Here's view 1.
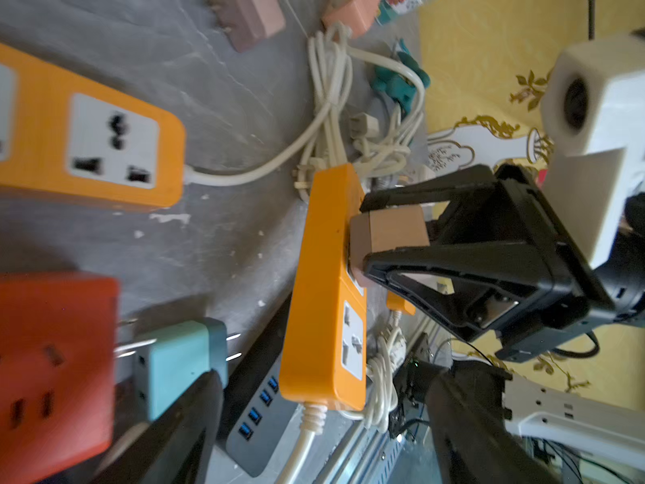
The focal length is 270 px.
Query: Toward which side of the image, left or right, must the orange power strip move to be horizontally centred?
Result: Right.
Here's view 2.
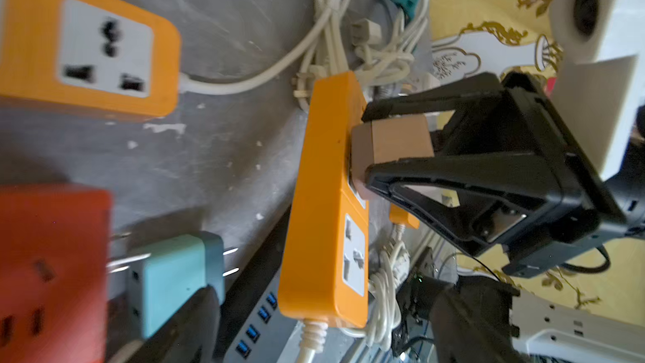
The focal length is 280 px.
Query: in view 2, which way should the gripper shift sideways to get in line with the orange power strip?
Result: Left.
